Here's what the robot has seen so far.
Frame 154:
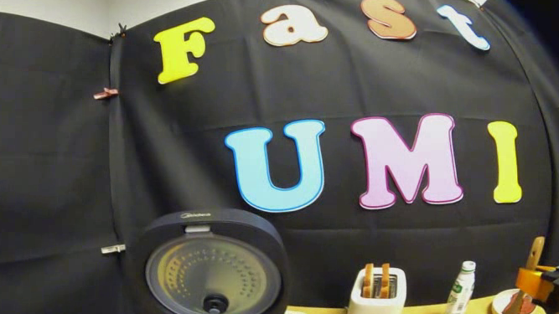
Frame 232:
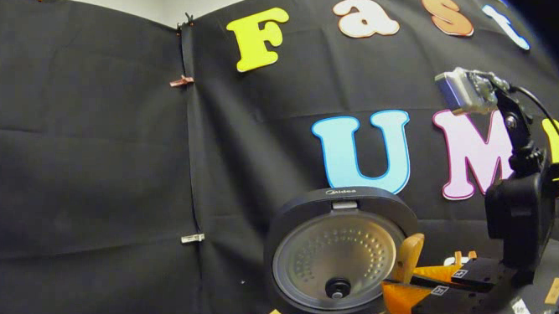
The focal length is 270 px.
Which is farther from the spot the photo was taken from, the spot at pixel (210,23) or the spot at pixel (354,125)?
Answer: the spot at pixel (210,23)
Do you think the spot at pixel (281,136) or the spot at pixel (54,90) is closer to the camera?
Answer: the spot at pixel (54,90)
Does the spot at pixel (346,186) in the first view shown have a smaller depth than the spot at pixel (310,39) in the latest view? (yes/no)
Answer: yes
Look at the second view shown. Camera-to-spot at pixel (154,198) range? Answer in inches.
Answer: 33.5 in
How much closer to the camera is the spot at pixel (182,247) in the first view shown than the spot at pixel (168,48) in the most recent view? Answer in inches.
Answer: 31.0 in
